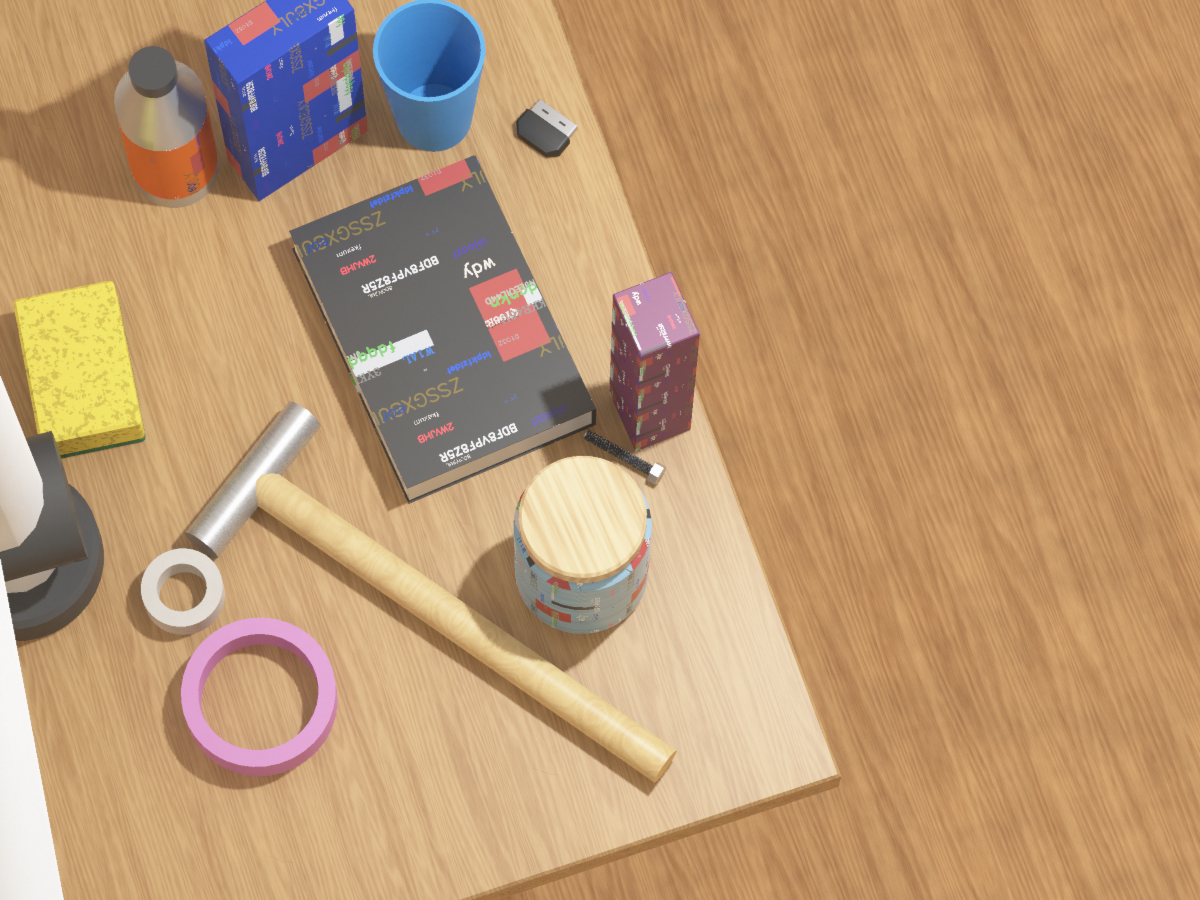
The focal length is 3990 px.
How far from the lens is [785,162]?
11.895 ft

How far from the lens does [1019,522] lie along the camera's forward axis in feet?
11.538

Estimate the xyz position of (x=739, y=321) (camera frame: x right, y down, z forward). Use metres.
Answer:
(0.125, -0.115, 3.575)

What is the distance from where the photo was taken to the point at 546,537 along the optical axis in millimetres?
2454

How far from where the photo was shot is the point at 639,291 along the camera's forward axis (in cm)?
244.2

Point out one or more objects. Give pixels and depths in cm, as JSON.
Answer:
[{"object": "book", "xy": [442, 329], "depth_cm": 259.0}, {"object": "jar", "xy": [582, 544], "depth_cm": 245.3}]

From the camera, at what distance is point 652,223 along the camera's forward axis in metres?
3.605

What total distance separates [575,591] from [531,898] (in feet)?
3.233

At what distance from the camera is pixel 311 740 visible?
2.509m

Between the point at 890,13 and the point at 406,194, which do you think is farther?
the point at 890,13

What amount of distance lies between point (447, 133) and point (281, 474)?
254 millimetres

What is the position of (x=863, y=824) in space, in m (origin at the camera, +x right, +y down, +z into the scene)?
(0.226, 0.322, 3.428)

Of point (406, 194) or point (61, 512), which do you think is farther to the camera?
point (406, 194)

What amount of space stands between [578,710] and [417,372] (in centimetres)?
24.7

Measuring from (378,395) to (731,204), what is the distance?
42.73 inches

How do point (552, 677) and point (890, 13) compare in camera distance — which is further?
point (890, 13)

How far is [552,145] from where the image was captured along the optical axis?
2655 mm

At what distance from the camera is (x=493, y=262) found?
8.549ft
